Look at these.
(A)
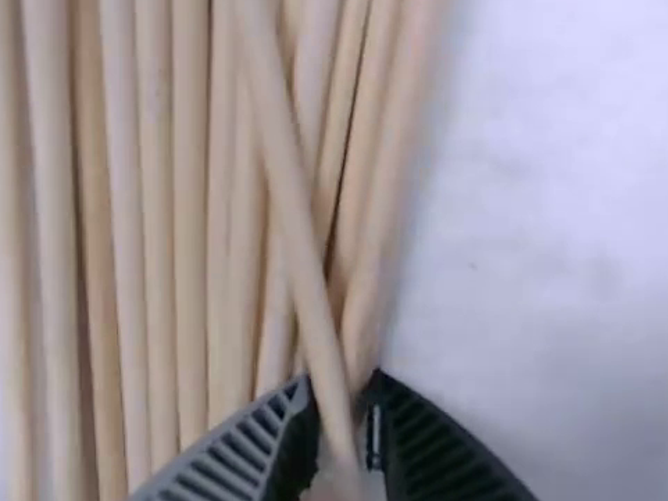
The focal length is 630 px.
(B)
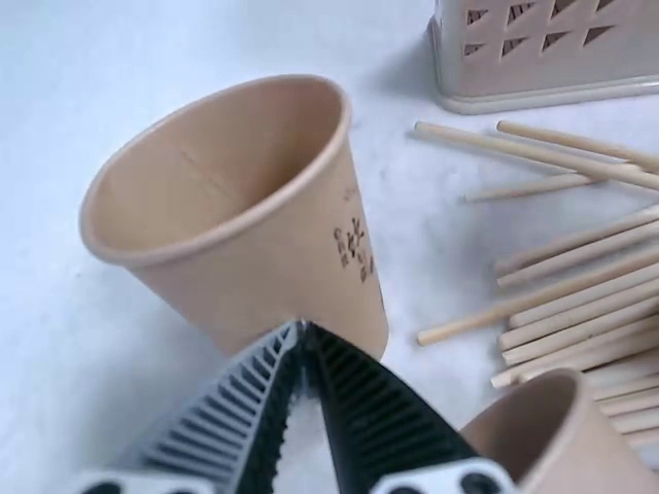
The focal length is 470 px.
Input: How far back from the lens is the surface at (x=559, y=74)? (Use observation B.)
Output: 17.8 centimeters
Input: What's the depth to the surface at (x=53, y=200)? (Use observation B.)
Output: 21.2 centimeters
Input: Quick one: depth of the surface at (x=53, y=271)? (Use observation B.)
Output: 19.7 centimeters
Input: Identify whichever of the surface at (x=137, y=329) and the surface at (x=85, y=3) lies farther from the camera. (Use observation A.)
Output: the surface at (x=137, y=329)
